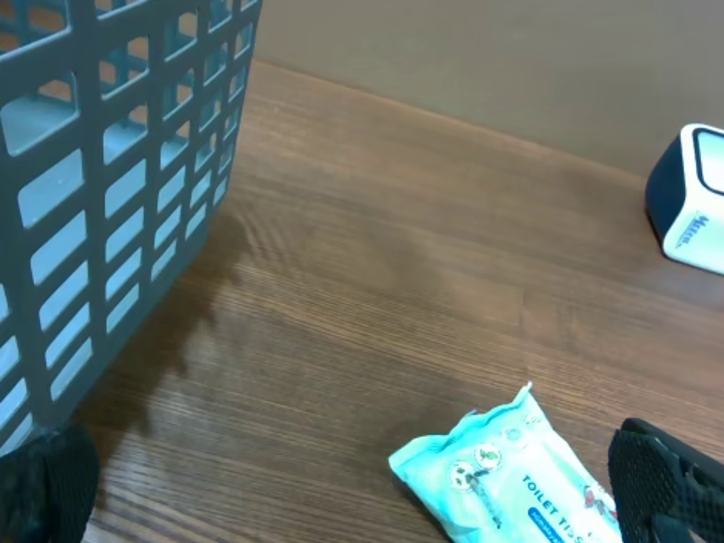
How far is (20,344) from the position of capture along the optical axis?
152 millimetres

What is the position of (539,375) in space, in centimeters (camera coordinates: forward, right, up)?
(31.8, 11.3, -6.6)

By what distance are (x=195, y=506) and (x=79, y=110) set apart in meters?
0.168

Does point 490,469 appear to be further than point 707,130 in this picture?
No

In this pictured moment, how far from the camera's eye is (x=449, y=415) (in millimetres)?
280

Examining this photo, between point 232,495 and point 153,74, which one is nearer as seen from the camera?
point 153,74

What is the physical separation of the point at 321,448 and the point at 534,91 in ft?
1.546

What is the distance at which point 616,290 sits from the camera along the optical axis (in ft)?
1.323

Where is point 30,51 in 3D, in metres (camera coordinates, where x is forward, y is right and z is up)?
(0.112, -0.075, 0.050)

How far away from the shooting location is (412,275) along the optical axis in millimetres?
363

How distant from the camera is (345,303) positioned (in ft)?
1.077

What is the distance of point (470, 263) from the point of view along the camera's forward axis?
0.389 meters

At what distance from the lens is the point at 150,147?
186 millimetres

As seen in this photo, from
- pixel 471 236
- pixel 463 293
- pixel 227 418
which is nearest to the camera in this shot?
pixel 227 418

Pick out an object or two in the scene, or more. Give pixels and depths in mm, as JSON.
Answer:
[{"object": "teal tissue pack", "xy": [510, 480], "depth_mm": 219}, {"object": "scanner", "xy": [710, 202], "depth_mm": 426}]

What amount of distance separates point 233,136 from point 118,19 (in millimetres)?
152

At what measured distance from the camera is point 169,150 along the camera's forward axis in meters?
0.235

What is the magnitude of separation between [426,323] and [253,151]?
22.4 centimetres
